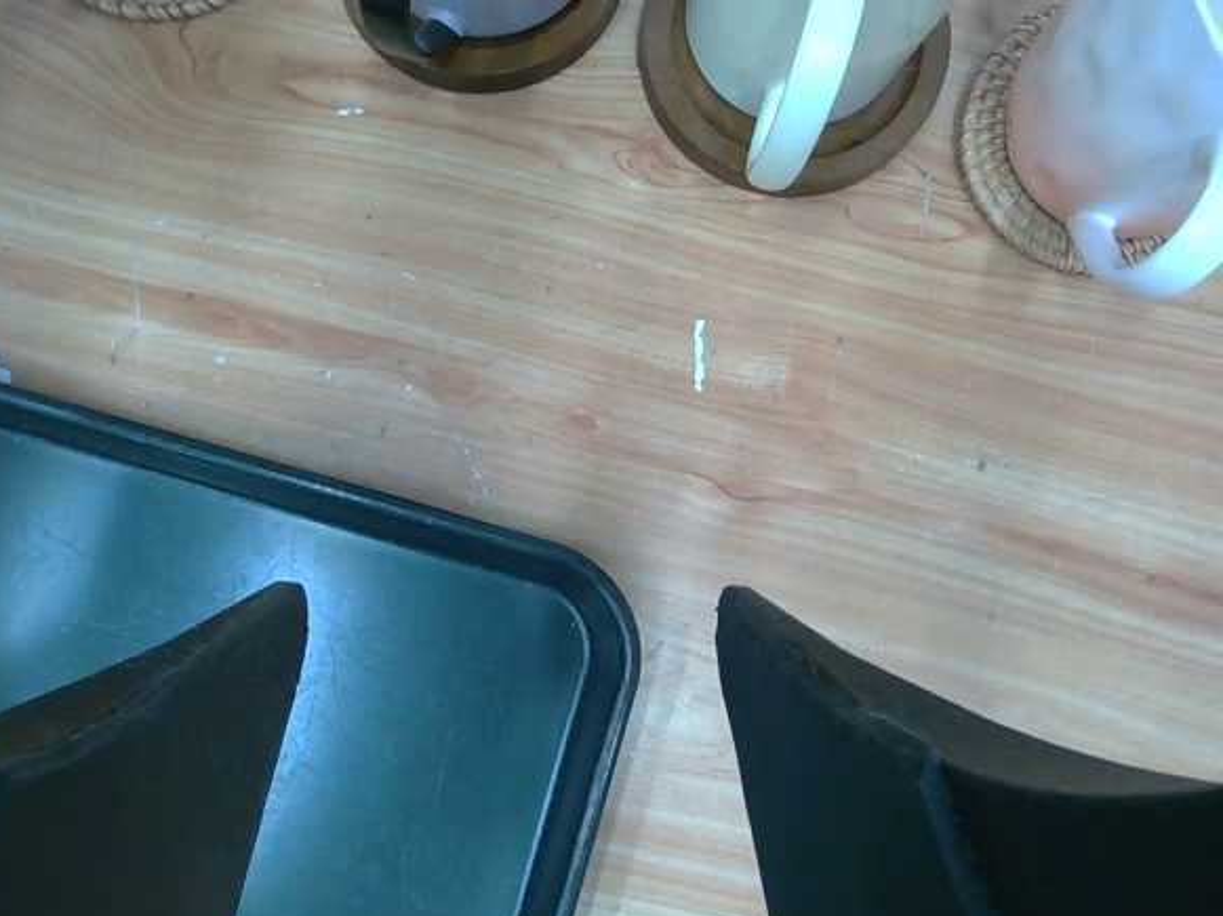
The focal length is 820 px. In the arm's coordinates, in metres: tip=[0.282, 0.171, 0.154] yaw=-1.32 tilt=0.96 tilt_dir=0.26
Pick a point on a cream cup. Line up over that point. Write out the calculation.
Cream cup: pixel (803, 43)
Going straight down, the gripper lands at: (526, 595)
Error right in the picture ≈ 0.074 m
Error up in the picture ≈ 0.143 m
Picture right, in the arm's axes = (cos(yaw), sin(yaw)) = (cos(-1.32), sin(-1.32)) = (0.248, -0.969)
Picture up, in the arm's axes = (-sin(yaw), cos(yaw)) = (0.969, 0.248)
Move = error right × picture right + error up × picture up = 0.074 × (0.248, -0.969) + 0.143 × (0.969, 0.248) = (0.157, -0.036) m
Target = tip + move = (0.282, 0.171) + (0.157, -0.036) = (0.439, 0.135) m
Distance to move = √(0.157² + (-0.036)²) = 0.161 m
Already lined up (within 0.02 m)? 0.161 ≥ 0.02, so no
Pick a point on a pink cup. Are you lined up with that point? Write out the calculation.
Pink cup: pixel (1129, 116)
Going straight down, the gripper lands at: (526, 595)
Error right in the picture ≈ 0.172 m
Error up in the picture ≈ 0.136 m
Picture right, in the arm's axes = (cos(yaw), sin(yaw)) = (cos(-1.32), sin(-1.32)) = (0.248, -0.969)
Picture up, in the arm's axes = (-sin(yaw), cos(yaw)) = (0.969, 0.248)
Move = error right × picture right + error up × picture up = 0.172 × (0.248, -0.969) + 0.136 × (0.969, 0.248) = (0.174, -0.133) m
Target = tip + move = (0.282, 0.171) + (0.174, -0.133) = (0.456, 0.038) m
Distance to move = √(0.174² + (-0.133)²) = 0.219 m
Lined up (within 0.02 m)? 0.219 ≥ 0.02, so no
